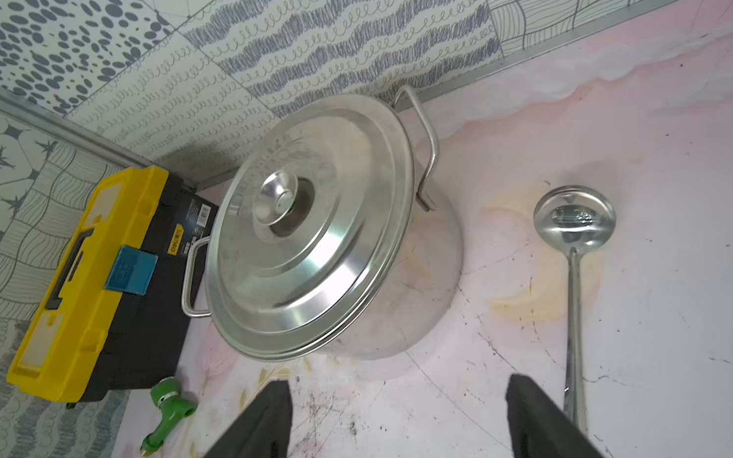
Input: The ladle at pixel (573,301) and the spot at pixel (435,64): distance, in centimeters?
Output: 38.0cm.
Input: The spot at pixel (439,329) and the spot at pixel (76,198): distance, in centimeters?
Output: 77.3cm.
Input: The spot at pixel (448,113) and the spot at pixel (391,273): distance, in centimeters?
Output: 31.0cm.
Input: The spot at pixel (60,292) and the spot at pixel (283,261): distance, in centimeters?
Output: 51.5cm.
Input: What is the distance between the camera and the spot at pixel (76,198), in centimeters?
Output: 73.1cm.
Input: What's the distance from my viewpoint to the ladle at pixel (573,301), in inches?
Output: 12.7in.
